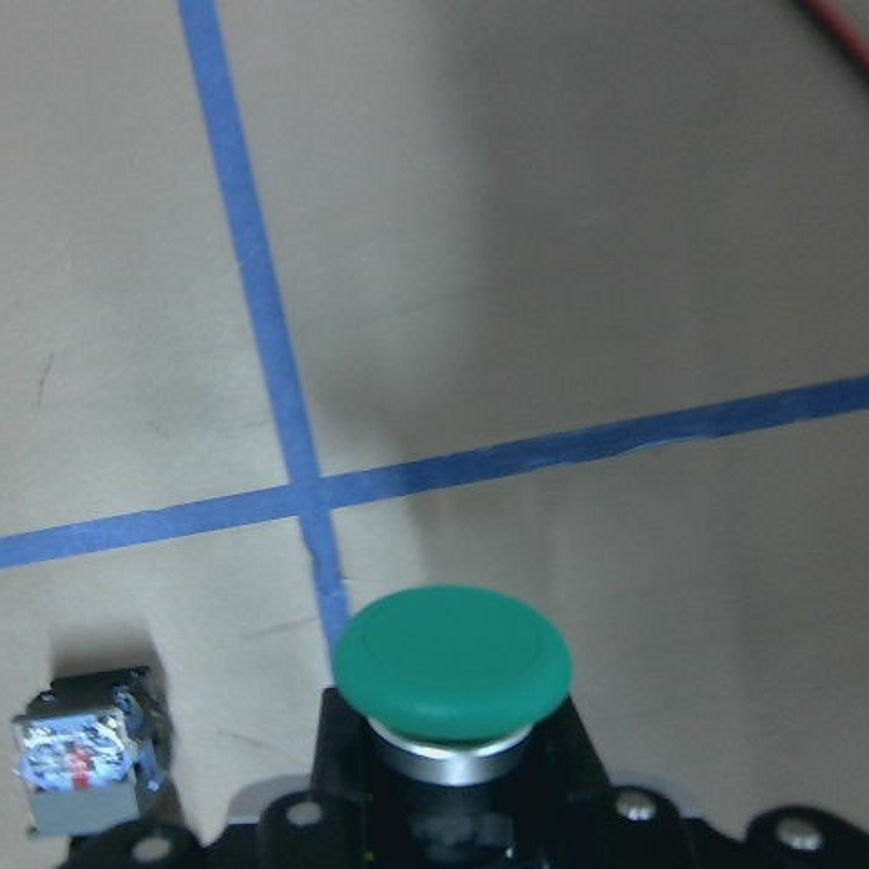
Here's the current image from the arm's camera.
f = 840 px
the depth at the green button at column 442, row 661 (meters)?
0.138 m

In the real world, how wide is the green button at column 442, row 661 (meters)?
0.039 m

